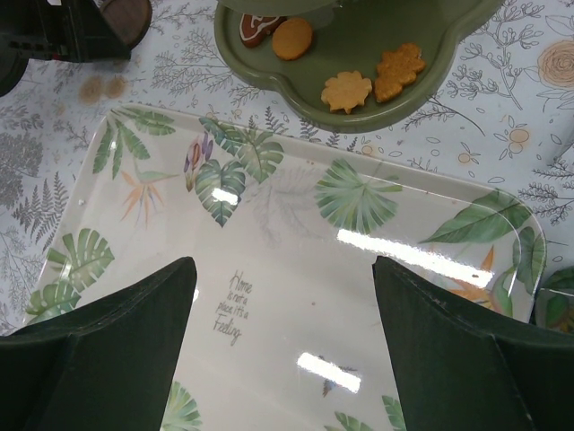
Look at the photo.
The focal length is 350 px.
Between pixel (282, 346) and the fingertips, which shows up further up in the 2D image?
In the 2D image, the fingertips appear further up.

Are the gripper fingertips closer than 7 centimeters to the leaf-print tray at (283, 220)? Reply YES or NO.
NO

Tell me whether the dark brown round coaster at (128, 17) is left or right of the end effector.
Left, judging by the image.

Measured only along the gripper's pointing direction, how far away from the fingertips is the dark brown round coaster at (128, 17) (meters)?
I'd say 0.383 meters.

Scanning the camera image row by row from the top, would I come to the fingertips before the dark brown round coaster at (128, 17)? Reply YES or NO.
NO.

